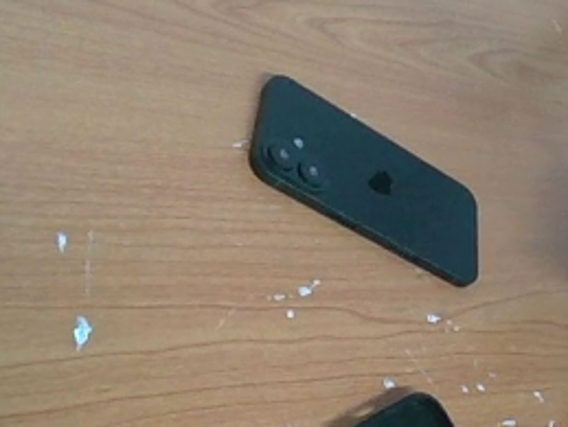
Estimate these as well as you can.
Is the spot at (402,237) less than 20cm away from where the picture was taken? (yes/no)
No.

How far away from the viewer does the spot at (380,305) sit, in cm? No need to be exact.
Estimated at 42cm.

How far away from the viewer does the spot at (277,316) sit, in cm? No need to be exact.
38cm, roughly.

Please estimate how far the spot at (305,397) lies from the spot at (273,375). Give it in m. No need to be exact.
It's about 0.02m.

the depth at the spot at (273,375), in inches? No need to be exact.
14in from the camera.

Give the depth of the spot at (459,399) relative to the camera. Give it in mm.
About 423mm from the camera.

